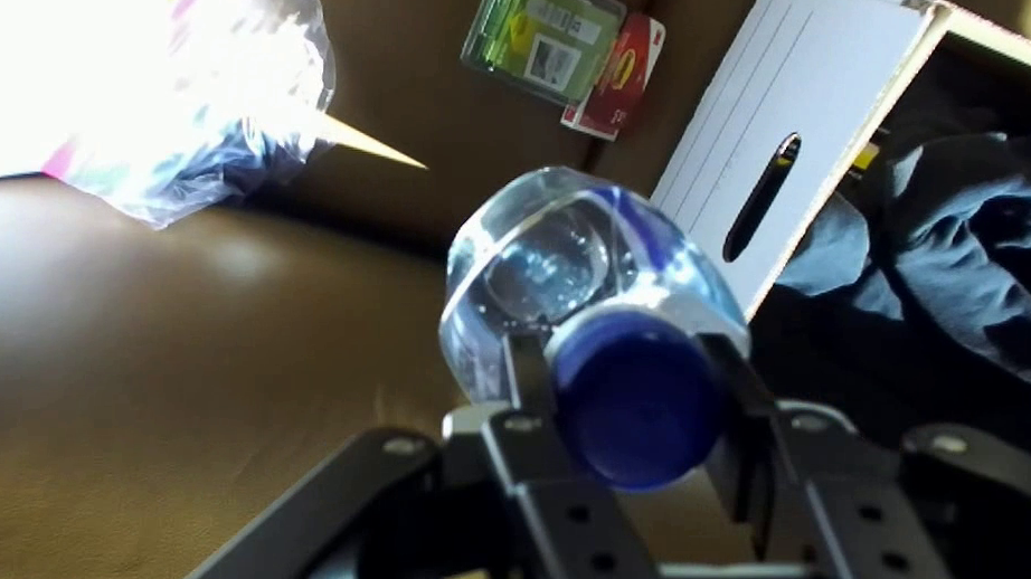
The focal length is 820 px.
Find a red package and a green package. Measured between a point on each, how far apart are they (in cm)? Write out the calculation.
Red package: pixel (632, 66), depth: about 74.7 cm
Green package: pixel (554, 27), depth: about 71.2 cm
Difference in the image plane: about 7.8 cm
Depth difference = 74.7 - 71.2 = 3.5 cm
Straight-line distance = sqrt(difference in the image plane^2 + depth difference^2) = sqrt(7.8^2 + 3.5^2) = 8.5 cm
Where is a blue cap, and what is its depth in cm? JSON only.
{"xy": [637, 407], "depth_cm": 15.0}
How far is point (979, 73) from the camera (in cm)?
65.5
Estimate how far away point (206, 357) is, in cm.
54.0
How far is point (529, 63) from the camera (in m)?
0.721
